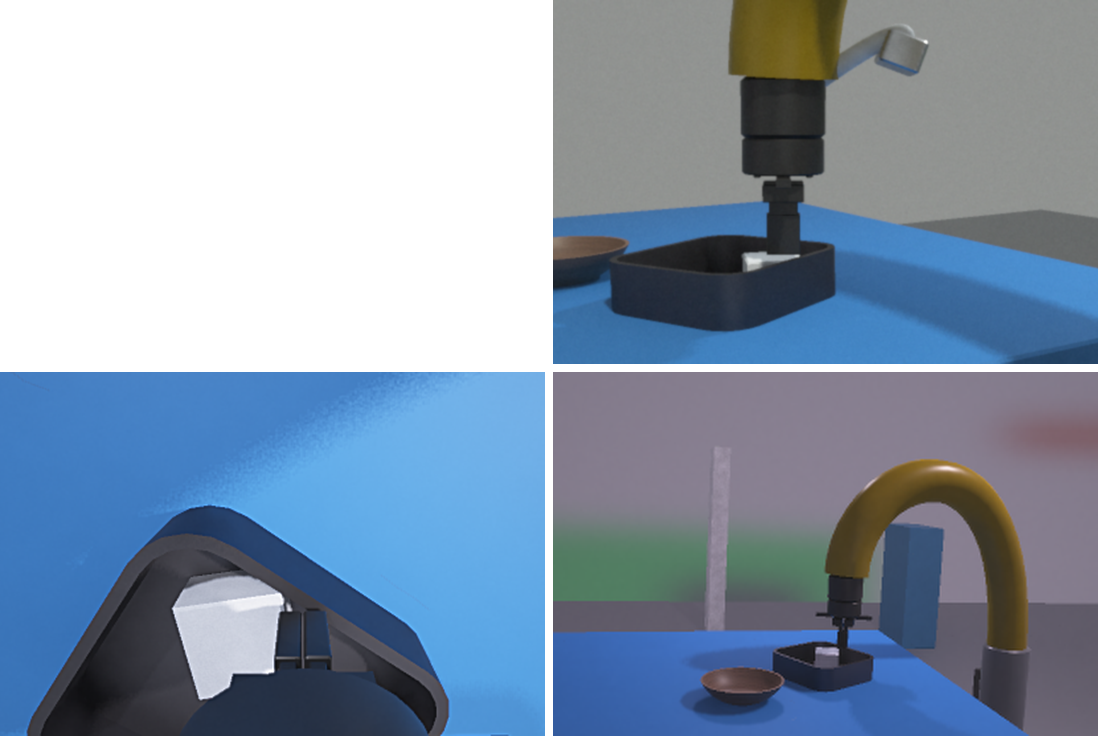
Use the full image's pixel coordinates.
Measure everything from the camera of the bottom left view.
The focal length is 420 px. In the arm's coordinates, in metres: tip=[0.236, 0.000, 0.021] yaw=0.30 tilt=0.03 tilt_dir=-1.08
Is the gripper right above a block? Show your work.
Block: at (228, 628)
Where the gripper would land: (301, 594)
Error right in the image ≈ -0.027 m
Error up in the image ≈ 0.001 m
Image right, in the arm's axes = (cos(yaw), sin(yaw)) = (cos(0.30), sin(0.30)) = (0.955, 0.296)
Image up, in the arm's axes = (-sin(yaw), cos(yaw)) = (-0.296, 0.955)
Move = error right · image right + error up · image up = -0.027 · (0.955, 0.296) + 0.001 · (-0.296, 0.955) = (-0.026, -0.007) m
Goal = tip + move = (0.236, 0.000) + (-0.026, -0.007) = (0.210, -0.007) m
Distance to move = √((-0.026)² + (-0.007)²) = 0.027 m
Lined up (within 0.02 m)? 0.027 ≥ 0.02, so no
